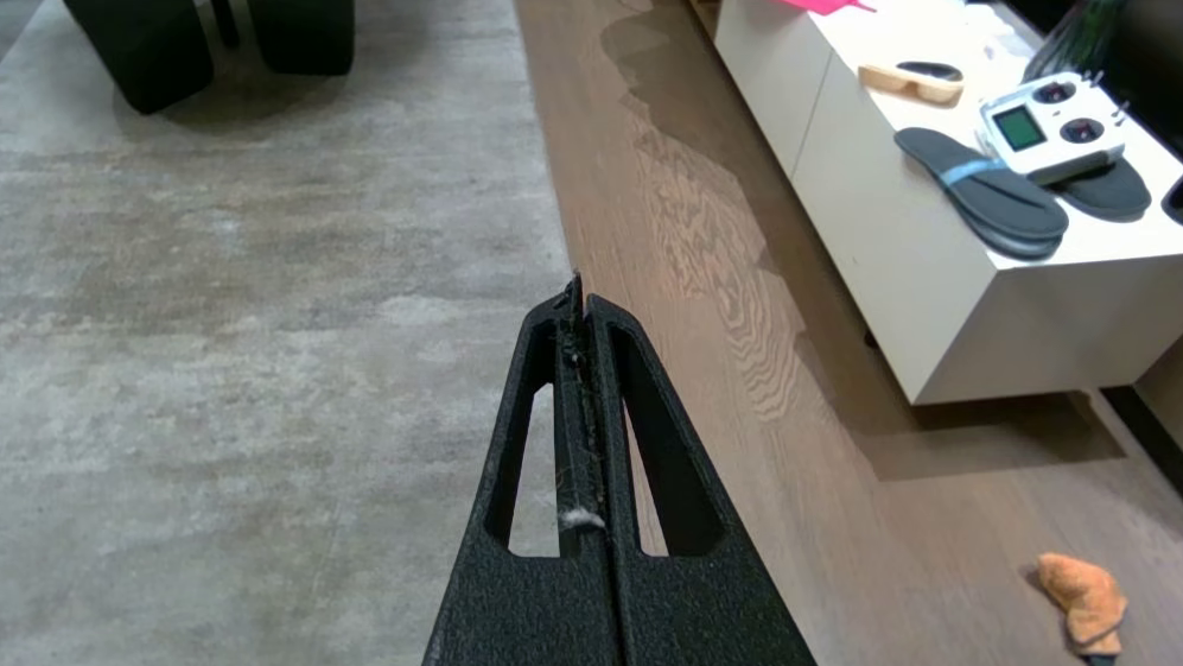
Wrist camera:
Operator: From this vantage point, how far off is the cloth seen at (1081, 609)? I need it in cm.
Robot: The cloth seen at (1081, 609) sits about 106.6 cm away.
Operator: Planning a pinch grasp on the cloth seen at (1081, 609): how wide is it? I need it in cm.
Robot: 8.7 cm or so.
